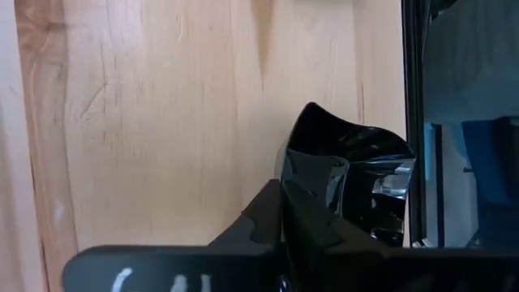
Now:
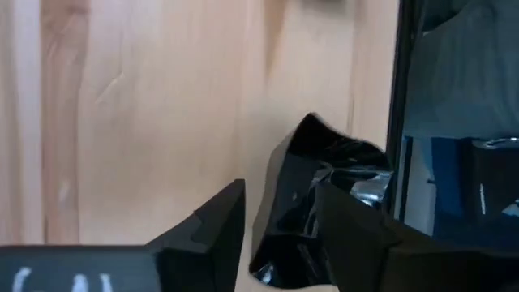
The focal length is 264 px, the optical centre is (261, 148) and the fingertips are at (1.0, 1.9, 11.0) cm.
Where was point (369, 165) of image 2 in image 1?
[388, 154]
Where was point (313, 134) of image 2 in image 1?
[317, 126]
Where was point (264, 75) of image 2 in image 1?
[260, 71]
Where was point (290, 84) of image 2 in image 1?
[289, 78]
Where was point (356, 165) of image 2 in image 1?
[374, 157]
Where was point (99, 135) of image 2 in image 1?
[90, 151]
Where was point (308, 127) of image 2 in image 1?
[310, 119]
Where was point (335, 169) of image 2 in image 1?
[351, 164]
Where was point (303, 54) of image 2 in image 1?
[300, 44]
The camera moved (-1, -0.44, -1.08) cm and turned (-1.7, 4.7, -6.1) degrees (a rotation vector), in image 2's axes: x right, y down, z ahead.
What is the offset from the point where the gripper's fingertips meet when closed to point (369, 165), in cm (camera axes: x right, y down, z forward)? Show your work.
In image 1: (388, 154)
Lens distortion: small
Corrected for the turn = (388, 154) rotated by (1.7, -4.7, 6.1) degrees = (361, 158)
Parallax in x = 361 − 369 = -8 px, too small to triangulate
Depth by eye ≈ 16.6 cm
Right of the camera = (x − centre x) × depth ÷ focal length = (369 − 261) × 16.6 ÷ 264 = 6.8 cm
Down from the camera = (y − centre y) × depth ÷ focal length = (165 − 148) × 16.6 ÷ 264 = 1.1 cm
From the fingertips = (right, down, depth) − fingertips = (6.8, 1.1, 16.6) − (1.0, 1.9, 11.0) = (5.8, -0.8, 5.6) cm
Is that point where the fingertips would close? no
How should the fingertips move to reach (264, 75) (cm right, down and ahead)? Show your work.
In image 1: (260, 71)
Lens distortion: small
Corrected for the turn = (260, 71) rotated by (1.7, -4.7, 6.1) degrees = (247, 61)
Parallax in x = 247 − 264 = -17 px
Pixels from centre = 247 − 261 = -14 px
Depth = (focal length × move right − pixels from centre × move ahead) ÷ parallax = (264 × (-1) − (-14) × (-1.08)) ÷ (-17) = (-264 − 15.12) ÷ (-17) = -279.12 ÷ (-17) = 16.4 cm
Right of the camera = (x − centre x) × depth ÷ focal length = (264 − 261) × 16.4 ÷ 264 = 0.2 cm
Down from the camera = (y − centre y) × depth ÷ focal length = (75 − 148) × 16.4 ÷ 264 = -4.5 cm
From the fingertips = (right, down, depth) − fingertips = (0.2, -4.5, 16.4) − (1.0, 1.9, 11.0) = (-0.8, -6.4, 5.4) cm
Is that point where the fingertips would close? no
